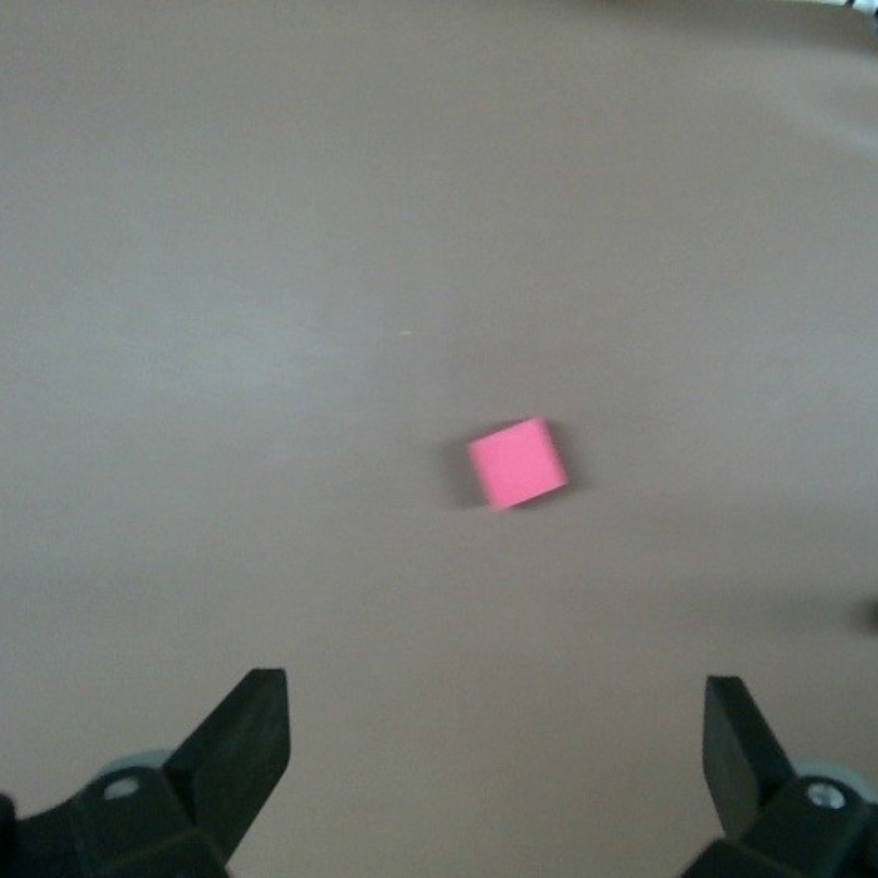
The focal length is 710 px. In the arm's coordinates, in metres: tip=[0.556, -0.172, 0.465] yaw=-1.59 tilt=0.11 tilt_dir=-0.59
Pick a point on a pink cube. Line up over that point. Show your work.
Pink cube: at (518, 461)
Where the gripper would land: (501, 517)
Offset right in the picture ≈ 0.015 m
Offset up in the picture ≈ 0.051 m
Picture right, in the arm's axes = (cos(yaw), sin(yaw)) = (cos(-1.59), sin(-1.59)) = (-0.019, -1.000)
Picture up, in the arm's axes = (-sin(yaw), cos(yaw)) = (1.000, -0.019)
Move = offset right × picture right + offset up × picture up = 0.015 × (-0.019, -1.000) + 0.051 × (1.000, -0.019) = (0.051, -0.016) m
Target = tip + move = (0.556, -0.172) + (0.051, -0.016) = (0.607, -0.188) m
Length of the move = √(0.051² + (-0.016)²) = 0.053 m
Already lined up (within 0.02 m)? 0.053 ≥ 0.02, so no
